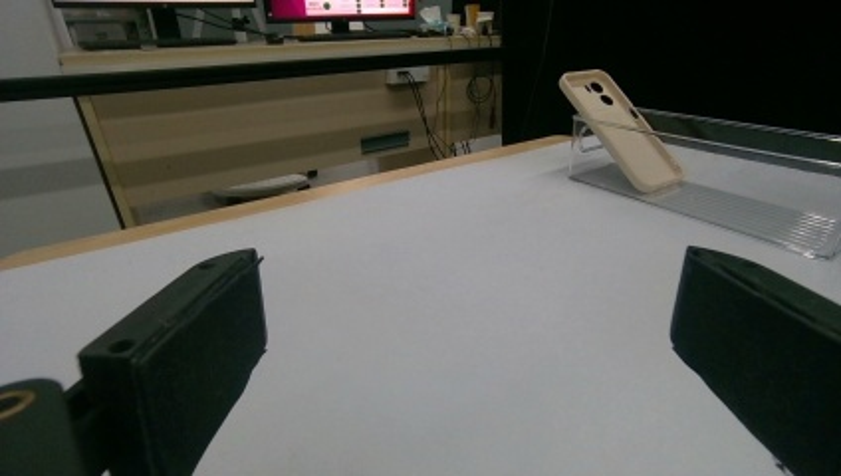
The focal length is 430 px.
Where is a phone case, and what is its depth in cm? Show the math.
Position in the image: (653, 169)
Opposite edges: (575, 72), (665, 186)
Apparent size = sqrt((665 - 575)^2 + (186 - 72)^2) = 145 px
Real size ≈ 17.1 cm
Distance from the camera = focal length * real size / apparent size = 430 * 17.1 / 145 = 50.7 cm
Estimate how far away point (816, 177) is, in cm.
43.9
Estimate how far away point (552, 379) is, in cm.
22.5
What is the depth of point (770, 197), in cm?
42.9
